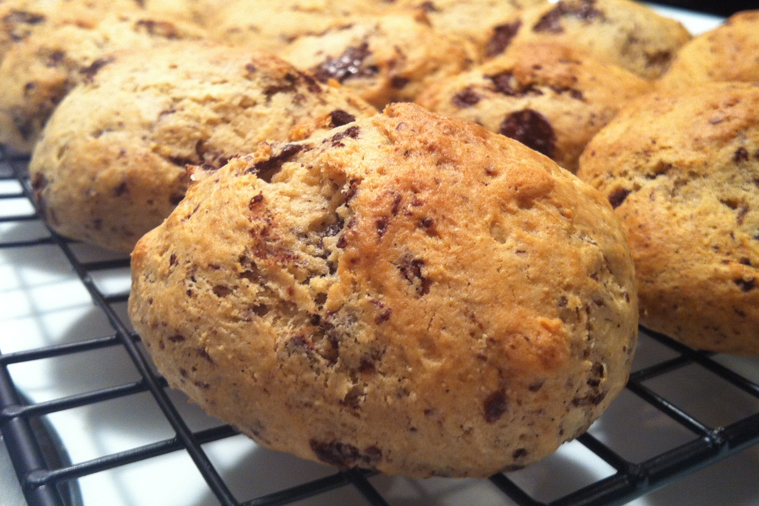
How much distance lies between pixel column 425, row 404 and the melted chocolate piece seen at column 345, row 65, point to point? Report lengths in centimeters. 10.6
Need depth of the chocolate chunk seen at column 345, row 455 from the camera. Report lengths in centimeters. 11.8
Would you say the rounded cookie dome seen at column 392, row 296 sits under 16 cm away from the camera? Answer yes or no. yes
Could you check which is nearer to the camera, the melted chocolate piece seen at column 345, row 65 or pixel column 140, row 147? pixel column 140, row 147
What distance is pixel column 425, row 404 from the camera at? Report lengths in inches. 4.5
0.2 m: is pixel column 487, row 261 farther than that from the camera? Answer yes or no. no
